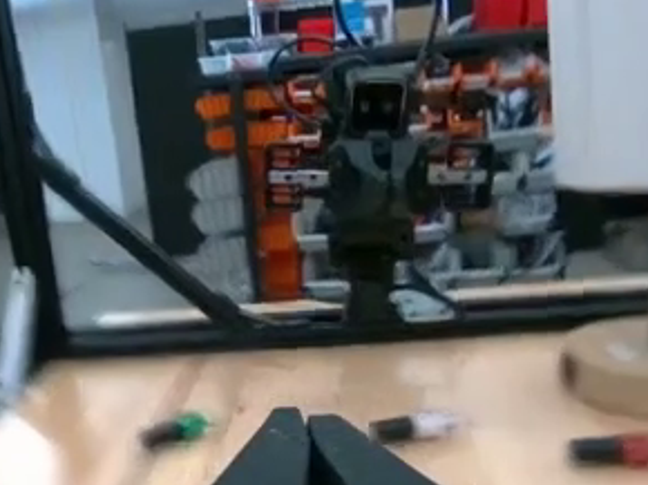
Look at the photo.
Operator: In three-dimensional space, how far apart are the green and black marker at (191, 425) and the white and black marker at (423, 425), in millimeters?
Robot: 182 mm
